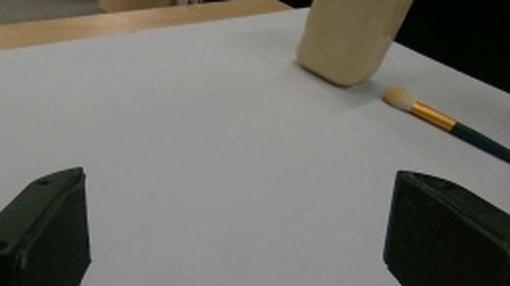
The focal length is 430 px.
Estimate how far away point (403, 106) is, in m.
0.470
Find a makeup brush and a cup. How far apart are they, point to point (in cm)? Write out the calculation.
Makeup brush: pixel (397, 98), depth ≈ 47.1 cm
Cup: pixel (362, 2), depth ≈ 43.0 cm
Offset in the image plane ≈ 10.3 cm
Depth offset = 47.1 − 43.0 = 4.1 cm
Total distance = √(offset in the image plane² + depth offset²) = √(10.3² + 4.1²) = 11.1 cm
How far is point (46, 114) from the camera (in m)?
0.339
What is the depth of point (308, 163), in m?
0.358
